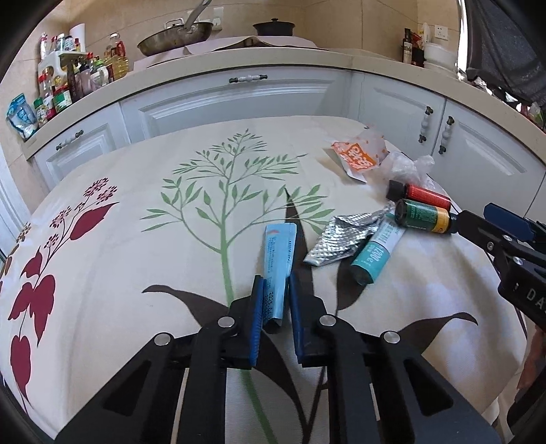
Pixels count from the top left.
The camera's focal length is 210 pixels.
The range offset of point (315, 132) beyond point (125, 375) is 28.0 cm.
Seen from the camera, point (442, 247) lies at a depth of 14.4 cm.
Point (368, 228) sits 14.8 cm from the camera.
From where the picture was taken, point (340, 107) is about 70.5 cm away.
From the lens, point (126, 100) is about 39.9 cm away.
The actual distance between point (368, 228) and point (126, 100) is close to 66.9 cm.
